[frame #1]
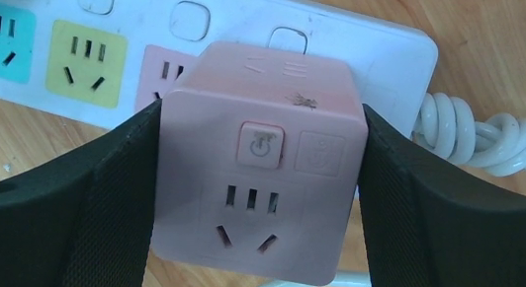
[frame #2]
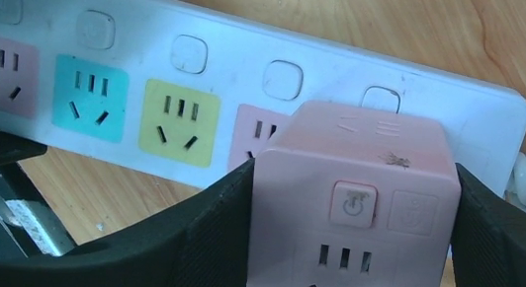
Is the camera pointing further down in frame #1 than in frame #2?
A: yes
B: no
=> A
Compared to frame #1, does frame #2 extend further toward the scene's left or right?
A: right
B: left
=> B
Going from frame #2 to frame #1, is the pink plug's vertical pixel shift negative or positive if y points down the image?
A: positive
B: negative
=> B
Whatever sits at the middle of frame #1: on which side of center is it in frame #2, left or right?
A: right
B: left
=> A
